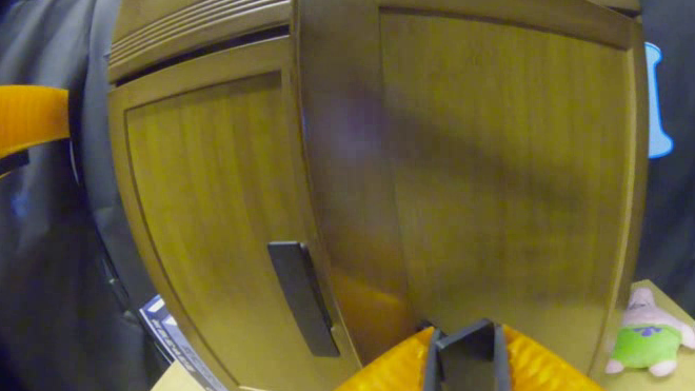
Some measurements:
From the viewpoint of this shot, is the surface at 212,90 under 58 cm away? Yep.
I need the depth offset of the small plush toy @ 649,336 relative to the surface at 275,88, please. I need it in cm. 7.1 cm more distance.
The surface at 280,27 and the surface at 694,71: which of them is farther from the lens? The surface at 694,71 is farther.
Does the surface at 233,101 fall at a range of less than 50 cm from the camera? Yep.
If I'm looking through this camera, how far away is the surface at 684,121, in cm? 46.2 cm.
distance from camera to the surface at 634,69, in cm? It's 18.2 cm away.
